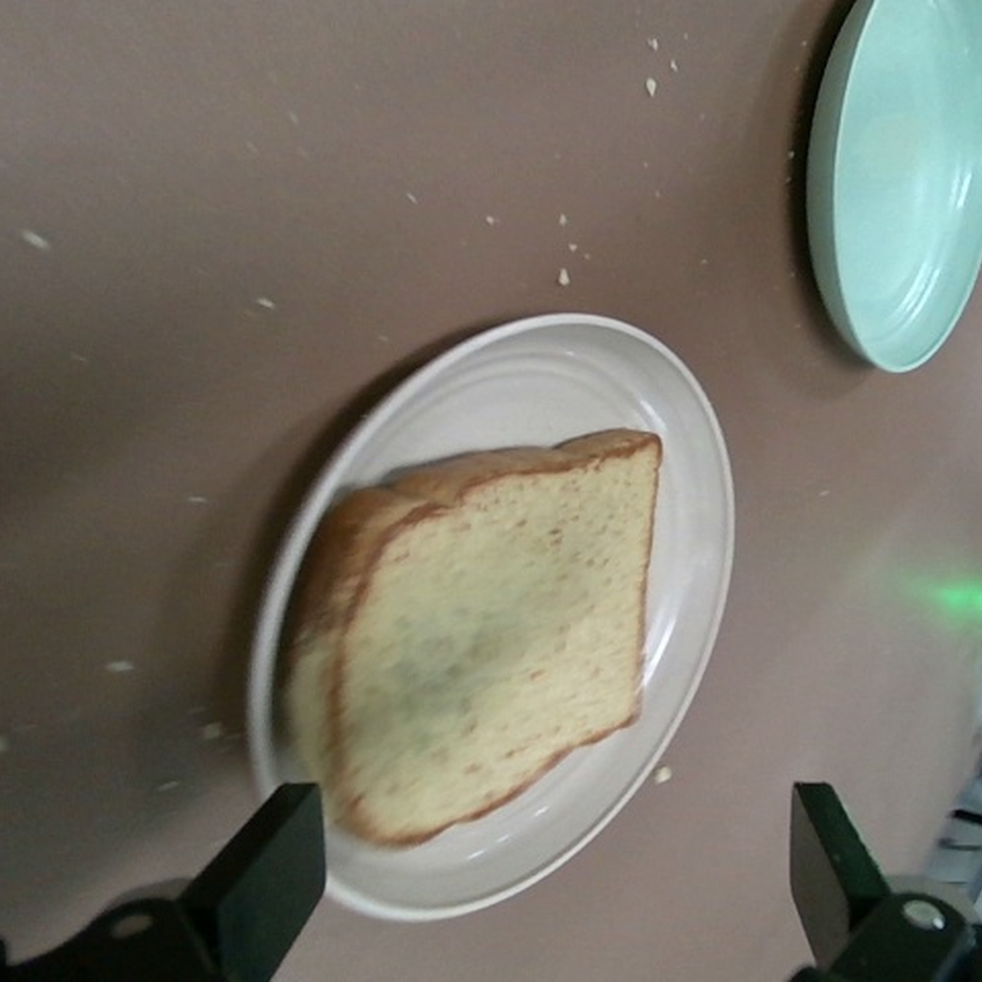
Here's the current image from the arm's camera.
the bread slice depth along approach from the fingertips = 3.3 in
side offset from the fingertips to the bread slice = left by 1.3 in
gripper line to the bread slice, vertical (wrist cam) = up by 0.8 in
